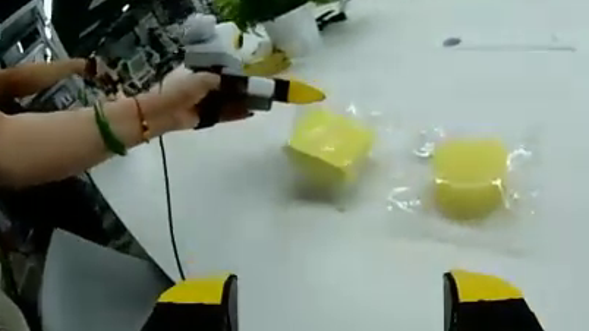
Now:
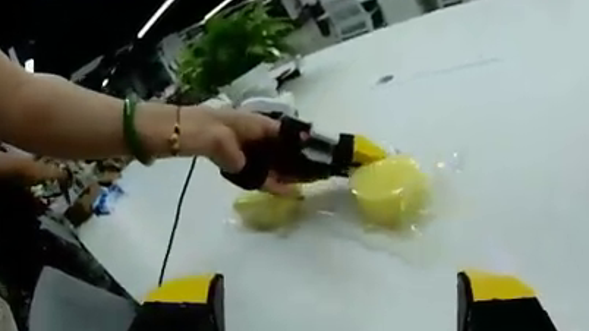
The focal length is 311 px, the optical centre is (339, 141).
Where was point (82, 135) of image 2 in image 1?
moved
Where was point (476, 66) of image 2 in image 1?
[551, 50]
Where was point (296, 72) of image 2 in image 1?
[341, 15]
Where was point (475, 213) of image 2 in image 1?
[563, 221]
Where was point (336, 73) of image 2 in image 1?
[387, 24]
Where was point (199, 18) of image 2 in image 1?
out of view
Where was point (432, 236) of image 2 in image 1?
[521, 240]
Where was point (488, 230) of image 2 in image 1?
[575, 243]
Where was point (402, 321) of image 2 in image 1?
out of view
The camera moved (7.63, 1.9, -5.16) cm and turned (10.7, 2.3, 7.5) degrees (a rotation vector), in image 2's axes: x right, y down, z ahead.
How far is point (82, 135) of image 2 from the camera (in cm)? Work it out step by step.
Same point in image 1: it moved, so can't triangulate
Depth ~ 22.8 cm
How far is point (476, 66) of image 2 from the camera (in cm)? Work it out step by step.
Same point in image 1: (551, 50)
Lens distortion: too large to triangulate
Depth ~ 51.3 cm
